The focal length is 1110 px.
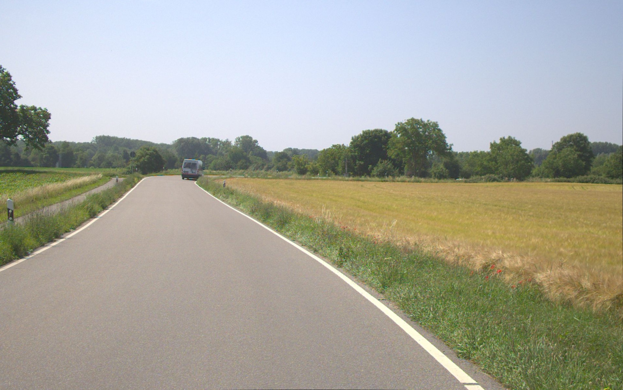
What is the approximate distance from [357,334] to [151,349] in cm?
222

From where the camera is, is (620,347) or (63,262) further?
(63,262)

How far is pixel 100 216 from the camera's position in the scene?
37.8 metres

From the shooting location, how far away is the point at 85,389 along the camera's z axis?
27.0 feet

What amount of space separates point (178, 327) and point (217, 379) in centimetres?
310

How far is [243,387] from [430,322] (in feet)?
12.3

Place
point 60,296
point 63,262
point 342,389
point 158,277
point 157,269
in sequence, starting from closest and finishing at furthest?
point 342,389 < point 60,296 < point 158,277 < point 157,269 < point 63,262

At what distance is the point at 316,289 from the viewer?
52.7ft

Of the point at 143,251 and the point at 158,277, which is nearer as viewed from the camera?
the point at 158,277

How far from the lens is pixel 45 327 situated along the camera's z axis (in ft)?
39.1

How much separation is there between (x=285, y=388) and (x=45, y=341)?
349cm

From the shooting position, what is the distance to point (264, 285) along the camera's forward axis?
16672 mm

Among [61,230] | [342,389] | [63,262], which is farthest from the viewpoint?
[61,230]

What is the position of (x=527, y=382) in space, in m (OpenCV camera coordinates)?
(1.57, 1.37, 8.03)

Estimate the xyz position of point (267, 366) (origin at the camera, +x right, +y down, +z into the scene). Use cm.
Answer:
(-35, 146, 935)

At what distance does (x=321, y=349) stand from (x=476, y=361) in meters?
1.62

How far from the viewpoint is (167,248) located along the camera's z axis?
81.2 feet

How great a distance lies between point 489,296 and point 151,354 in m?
5.08

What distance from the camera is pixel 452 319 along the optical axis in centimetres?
1150

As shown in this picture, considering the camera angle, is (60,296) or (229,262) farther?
(229,262)

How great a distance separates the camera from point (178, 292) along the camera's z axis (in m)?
15.3

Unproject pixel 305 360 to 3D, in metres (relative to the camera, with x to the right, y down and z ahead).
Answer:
(-0.03, 1.47, 9.71)

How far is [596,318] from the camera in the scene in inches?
439
